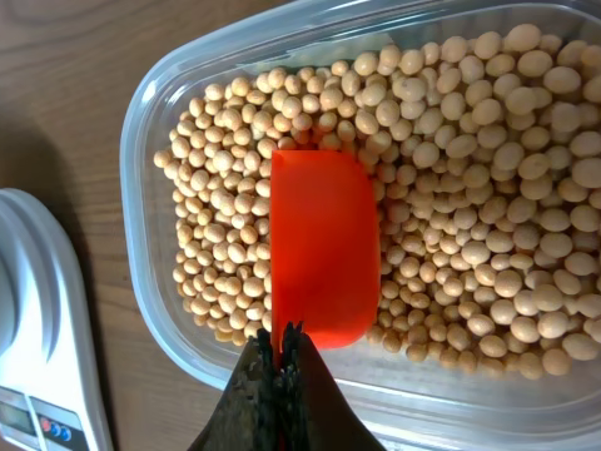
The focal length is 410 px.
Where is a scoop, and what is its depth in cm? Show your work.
Location: (323, 212)
Edges: (324, 152), (324, 347)
Size in pixels = 347 − 152 = 195 px
Actual size ≈ 5.5 cm
Depth = focal length × actual size ÷ size in pixels = 410 × 5.5 ÷ 195 = 11.6 cm
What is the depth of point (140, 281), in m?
0.153
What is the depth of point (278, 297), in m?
0.103
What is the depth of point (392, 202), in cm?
12.3
